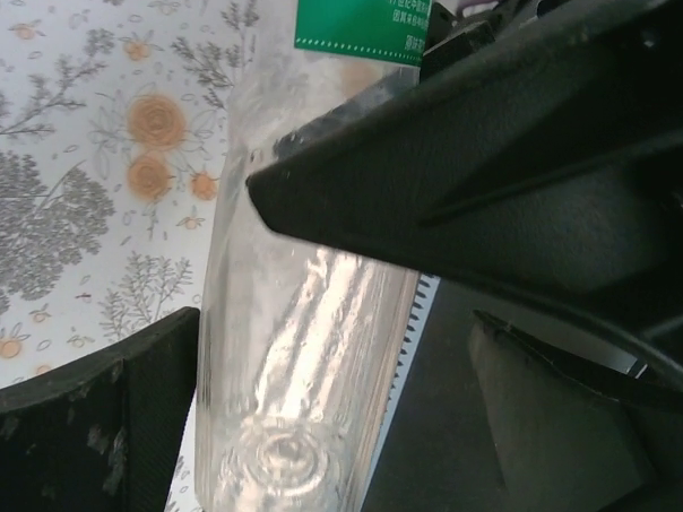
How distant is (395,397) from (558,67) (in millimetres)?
363

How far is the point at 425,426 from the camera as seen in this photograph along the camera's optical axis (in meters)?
0.42

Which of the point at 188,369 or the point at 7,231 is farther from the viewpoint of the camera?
the point at 7,231

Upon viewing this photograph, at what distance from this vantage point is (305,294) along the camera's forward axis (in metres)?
0.11

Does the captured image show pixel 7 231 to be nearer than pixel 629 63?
No

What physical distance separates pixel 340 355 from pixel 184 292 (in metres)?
0.23

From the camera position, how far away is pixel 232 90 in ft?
1.13

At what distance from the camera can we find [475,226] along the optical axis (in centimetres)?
8.9

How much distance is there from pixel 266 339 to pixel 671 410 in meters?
0.08

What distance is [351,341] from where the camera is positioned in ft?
0.38

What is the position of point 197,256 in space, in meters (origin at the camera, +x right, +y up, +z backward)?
(-0.107, 0.000, -0.327)

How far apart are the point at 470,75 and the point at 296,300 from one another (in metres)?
0.06

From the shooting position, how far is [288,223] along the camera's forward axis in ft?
0.30

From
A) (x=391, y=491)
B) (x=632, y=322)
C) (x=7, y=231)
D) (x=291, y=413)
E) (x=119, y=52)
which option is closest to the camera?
(x=632, y=322)

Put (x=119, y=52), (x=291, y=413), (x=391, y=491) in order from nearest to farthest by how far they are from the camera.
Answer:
1. (x=291, y=413)
2. (x=119, y=52)
3. (x=391, y=491)

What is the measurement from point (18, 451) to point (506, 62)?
0.312 feet

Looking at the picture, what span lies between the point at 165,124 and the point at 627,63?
0.31 m

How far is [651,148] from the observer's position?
7.3 centimetres

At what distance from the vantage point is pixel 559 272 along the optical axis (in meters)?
0.09

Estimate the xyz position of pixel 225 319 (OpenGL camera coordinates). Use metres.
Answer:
(-0.030, -0.016, -0.114)

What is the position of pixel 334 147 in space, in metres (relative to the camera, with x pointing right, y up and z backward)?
(-0.001, 0.021, -0.084)

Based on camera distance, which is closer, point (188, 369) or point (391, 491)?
point (188, 369)

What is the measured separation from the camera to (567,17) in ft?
0.22
